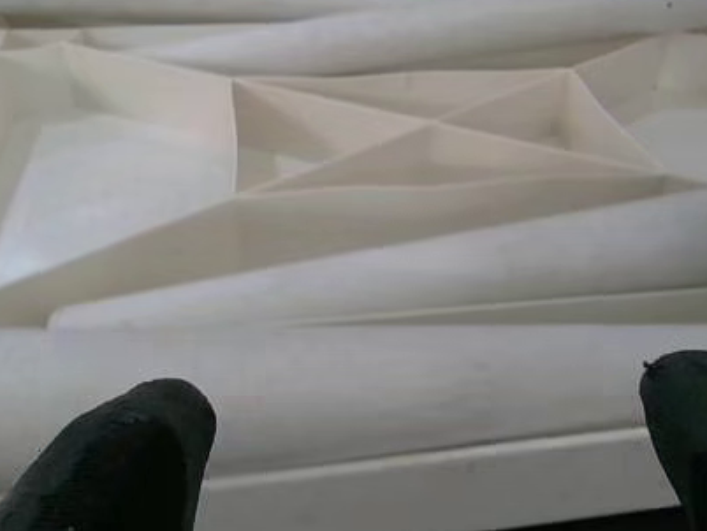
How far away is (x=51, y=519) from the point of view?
0.210ft

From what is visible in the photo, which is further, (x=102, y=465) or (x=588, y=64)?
(x=588, y=64)

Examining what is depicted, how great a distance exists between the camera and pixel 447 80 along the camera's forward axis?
13.09 inches

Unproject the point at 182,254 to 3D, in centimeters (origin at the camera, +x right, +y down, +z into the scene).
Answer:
(-5.1, -0.3, 21.5)

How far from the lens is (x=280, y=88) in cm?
30.2

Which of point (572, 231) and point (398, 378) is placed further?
point (572, 231)

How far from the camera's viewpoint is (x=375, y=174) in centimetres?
27.1

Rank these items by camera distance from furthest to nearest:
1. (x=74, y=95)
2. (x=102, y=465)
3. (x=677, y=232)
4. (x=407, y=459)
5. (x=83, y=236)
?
(x=74, y=95), (x=83, y=236), (x=677, y=232), (x=407, y=459), (x=102, y=465)

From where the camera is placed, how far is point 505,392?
148 mm

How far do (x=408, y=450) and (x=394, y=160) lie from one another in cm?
15.0

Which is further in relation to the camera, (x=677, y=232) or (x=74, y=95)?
(x=74, y=95)

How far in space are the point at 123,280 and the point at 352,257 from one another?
0.067 metres

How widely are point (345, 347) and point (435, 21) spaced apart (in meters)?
0.232

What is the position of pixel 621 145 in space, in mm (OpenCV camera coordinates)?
(106, -48, 280)

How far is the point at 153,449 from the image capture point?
0.079 metres

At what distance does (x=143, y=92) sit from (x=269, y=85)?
0.190 ft

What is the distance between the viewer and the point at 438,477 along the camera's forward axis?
148mm

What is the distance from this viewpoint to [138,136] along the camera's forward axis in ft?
1.018

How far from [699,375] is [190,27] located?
30.5 cm

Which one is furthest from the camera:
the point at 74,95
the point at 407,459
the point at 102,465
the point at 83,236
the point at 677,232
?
the point at 74,95

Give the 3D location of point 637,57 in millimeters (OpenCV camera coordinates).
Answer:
(145, -106, 362)

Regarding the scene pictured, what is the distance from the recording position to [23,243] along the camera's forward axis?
9.83 inches
